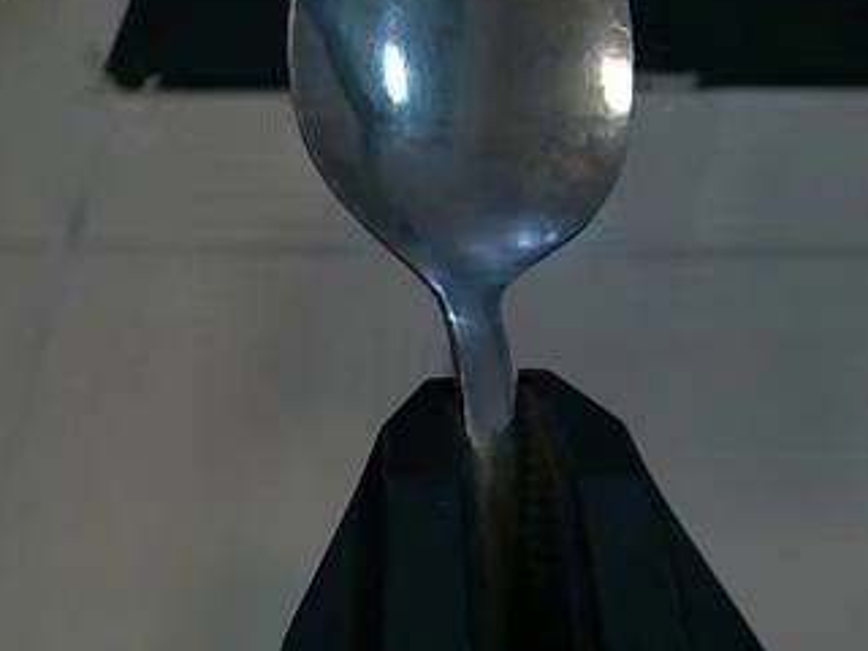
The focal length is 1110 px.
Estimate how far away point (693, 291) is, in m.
0.95
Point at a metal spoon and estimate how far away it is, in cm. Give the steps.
Pixel: (465, 14)
Opposite edges: (313, 154), (622, 154)
Size in the image = 622 − 313 = 309 px
Real size ≈ 3.6 cm
Distance from the camera = focal length × real size / size in the image = 1110 × 3.6 / 309 = 12.9 cm
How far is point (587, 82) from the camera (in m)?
0.12
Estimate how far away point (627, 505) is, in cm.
8.0
